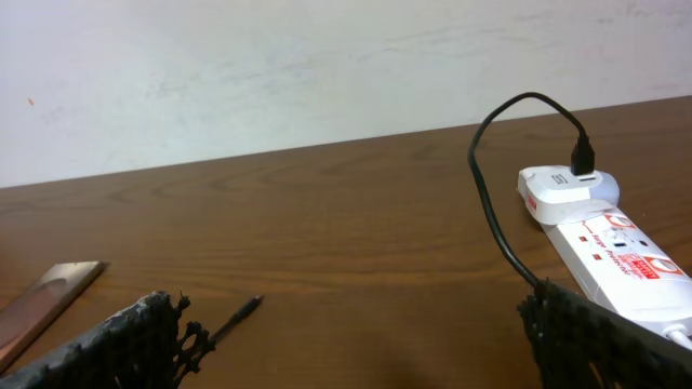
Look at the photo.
What distance is the glossy white adapter at (562, 188) from the camera at (centimeters)? Answer: roughly 30.8 cm
What's the z-distance of the spot at pixel (406, 249) from the camera (centimeters)? Answer: roughly 35.8 cm
Tell me the distance from the camera to the spot at pixel (43, 89). [centimeters] Answer: roughly 62.8 cm
what is distance of the spot at pixel (377, 147) to the camera
[centimeters] Answer: roughly 57.3 cm
Kindly provide the distance between the spot at pixel (587, 348) and the glossy white adapter at (562, 188). [centimeters] Answer: roughly 28.4 cm
